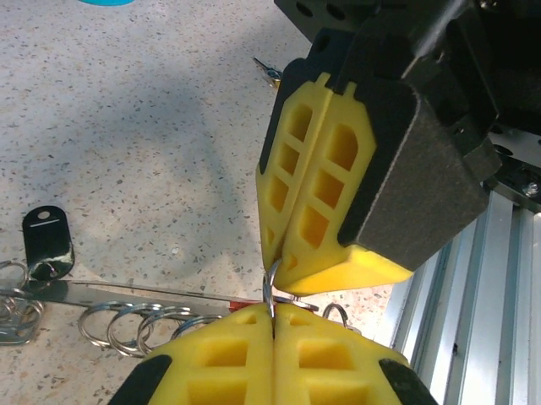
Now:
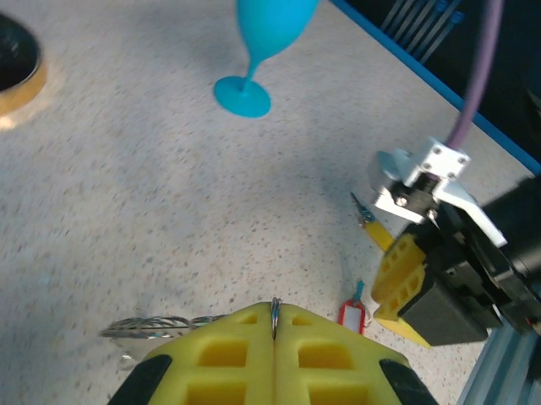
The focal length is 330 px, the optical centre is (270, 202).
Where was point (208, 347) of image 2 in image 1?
on the gripper
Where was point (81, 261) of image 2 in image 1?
out of view
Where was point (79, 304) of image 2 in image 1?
out of view
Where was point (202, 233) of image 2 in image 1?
[68, 122]
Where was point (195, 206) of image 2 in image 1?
[55, 97]
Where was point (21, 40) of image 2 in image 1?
out of view
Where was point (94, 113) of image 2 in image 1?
out of view
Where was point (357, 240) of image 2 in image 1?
[270, 100]
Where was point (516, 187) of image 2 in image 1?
moved
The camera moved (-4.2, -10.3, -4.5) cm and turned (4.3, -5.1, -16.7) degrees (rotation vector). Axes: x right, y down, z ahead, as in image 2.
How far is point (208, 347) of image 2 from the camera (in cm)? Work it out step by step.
Match in image 1: it moves with the camera, so can't triangulate
Estimated depth ≈ 7.1 cm
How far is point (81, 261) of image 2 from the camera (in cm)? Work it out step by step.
Match in image 1: out of view, so can't triangulate
Estimated depth ≈ 24.9 cm
